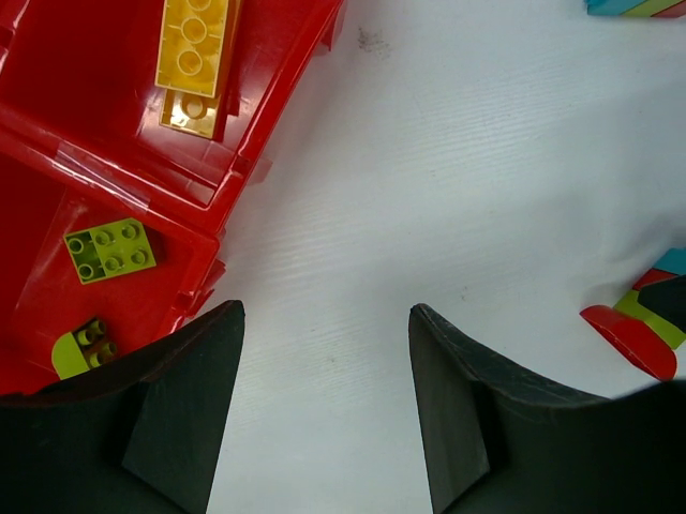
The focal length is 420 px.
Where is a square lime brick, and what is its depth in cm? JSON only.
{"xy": [110, 251], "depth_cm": 24.8}
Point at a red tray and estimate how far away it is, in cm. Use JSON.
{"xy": [89, 160], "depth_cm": 18.5}
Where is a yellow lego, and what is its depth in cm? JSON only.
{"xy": [198, 27], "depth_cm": 21.5}
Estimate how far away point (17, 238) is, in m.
0.24
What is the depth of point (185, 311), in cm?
20.3
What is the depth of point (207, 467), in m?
0.11
